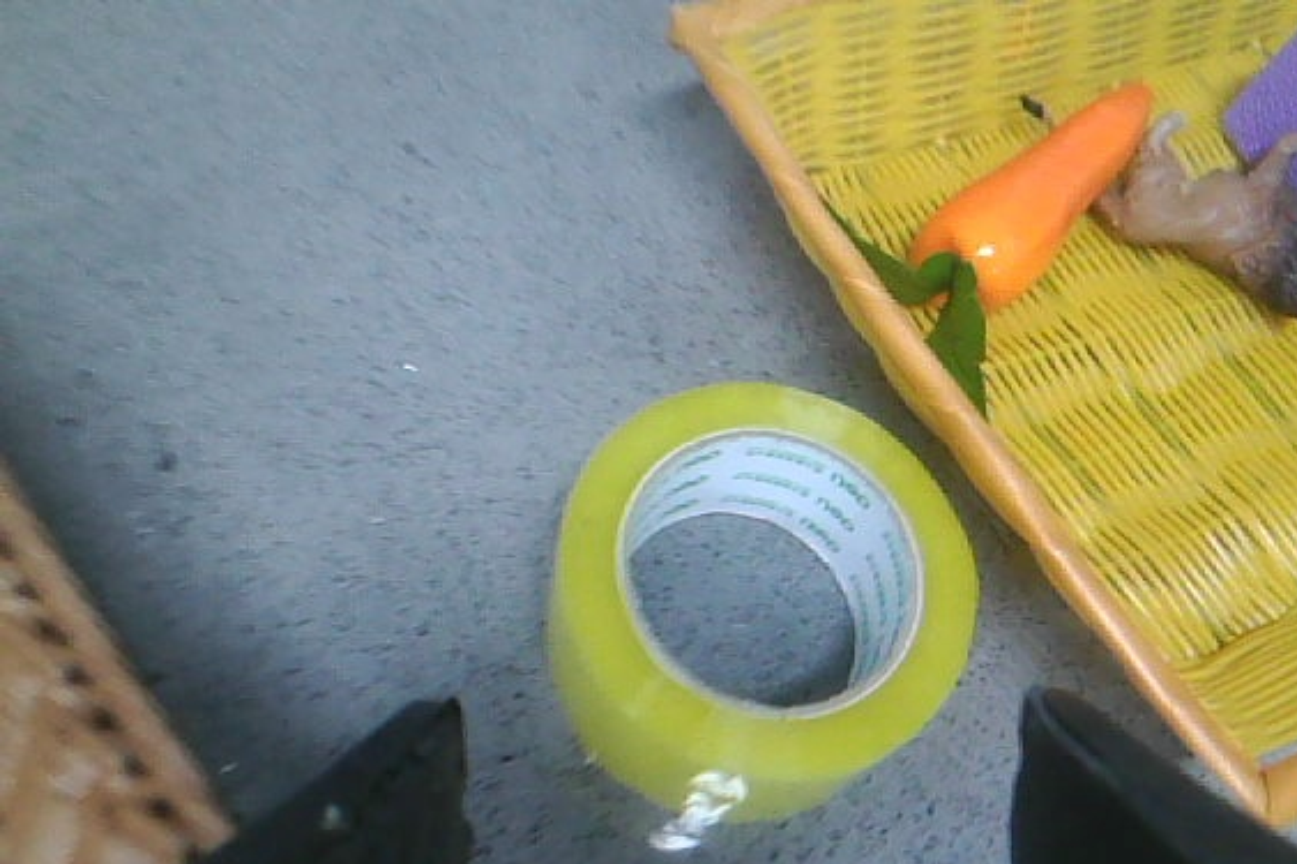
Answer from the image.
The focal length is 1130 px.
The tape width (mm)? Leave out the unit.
118
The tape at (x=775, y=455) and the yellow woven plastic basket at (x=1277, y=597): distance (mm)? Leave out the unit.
179
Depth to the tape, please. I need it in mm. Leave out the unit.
327
